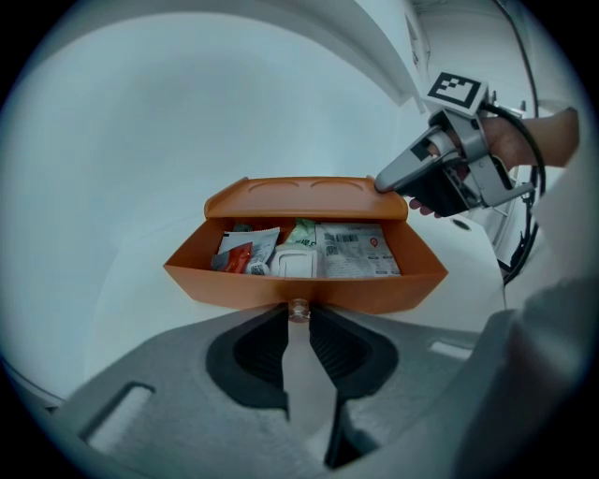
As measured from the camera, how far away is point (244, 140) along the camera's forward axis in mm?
316

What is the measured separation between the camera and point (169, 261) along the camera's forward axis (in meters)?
0.119

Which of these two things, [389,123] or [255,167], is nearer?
[255,167]

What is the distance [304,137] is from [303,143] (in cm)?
2.3

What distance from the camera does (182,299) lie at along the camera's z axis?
5.65 inches

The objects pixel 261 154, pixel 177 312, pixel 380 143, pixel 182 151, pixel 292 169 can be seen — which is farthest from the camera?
pixel 380 143

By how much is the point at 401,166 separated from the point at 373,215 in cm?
5.6

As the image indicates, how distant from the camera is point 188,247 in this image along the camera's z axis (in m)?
0.136

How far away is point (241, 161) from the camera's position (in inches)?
13.41

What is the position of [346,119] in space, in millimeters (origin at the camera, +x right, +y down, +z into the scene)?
(201, -514, 488)

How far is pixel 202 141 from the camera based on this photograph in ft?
0.832

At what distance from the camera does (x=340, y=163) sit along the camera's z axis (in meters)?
0.596

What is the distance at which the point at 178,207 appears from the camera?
0.283 meters

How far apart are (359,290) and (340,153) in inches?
24.98

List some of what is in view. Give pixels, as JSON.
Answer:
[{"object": "white case", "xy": [295, 263]}, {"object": "small clear knob", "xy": [298, 310]}]

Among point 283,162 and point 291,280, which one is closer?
point 291,280

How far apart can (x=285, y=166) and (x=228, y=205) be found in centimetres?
34.3

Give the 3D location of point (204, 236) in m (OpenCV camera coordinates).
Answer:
(-0.115, -0.002, 0.152)
